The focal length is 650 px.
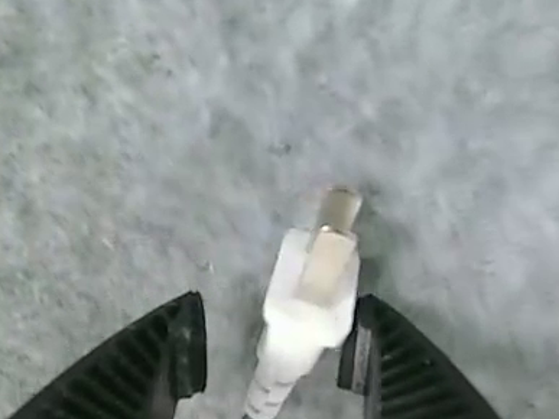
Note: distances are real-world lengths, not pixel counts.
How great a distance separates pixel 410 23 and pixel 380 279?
0.047 metres

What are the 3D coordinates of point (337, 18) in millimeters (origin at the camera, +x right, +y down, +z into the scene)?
(9, -30, 104)

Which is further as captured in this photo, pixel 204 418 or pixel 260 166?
pixel 204 418

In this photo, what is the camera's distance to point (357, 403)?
0.451 ft

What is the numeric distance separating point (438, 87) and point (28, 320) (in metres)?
0.101

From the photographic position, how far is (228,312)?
133 millimetres

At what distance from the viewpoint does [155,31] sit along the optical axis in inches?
4.34

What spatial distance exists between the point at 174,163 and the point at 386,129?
0.129ft

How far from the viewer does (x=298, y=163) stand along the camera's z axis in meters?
0.116

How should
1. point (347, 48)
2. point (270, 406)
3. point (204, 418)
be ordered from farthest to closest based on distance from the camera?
point (204, 418) > point (270, 406) > point (347, 48)

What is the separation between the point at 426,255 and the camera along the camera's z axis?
11.9 cm

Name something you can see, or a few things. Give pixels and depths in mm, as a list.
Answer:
- plug (309, 276): 108 mm

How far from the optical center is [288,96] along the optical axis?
111mm

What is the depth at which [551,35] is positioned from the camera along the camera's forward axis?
0.099 metres

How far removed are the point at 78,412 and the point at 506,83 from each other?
0.082 m

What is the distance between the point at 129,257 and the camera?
0.433 ft

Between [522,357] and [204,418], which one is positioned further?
[204,418]

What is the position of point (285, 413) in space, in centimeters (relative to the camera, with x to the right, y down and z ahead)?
(0.1, 4.5, 14.3)
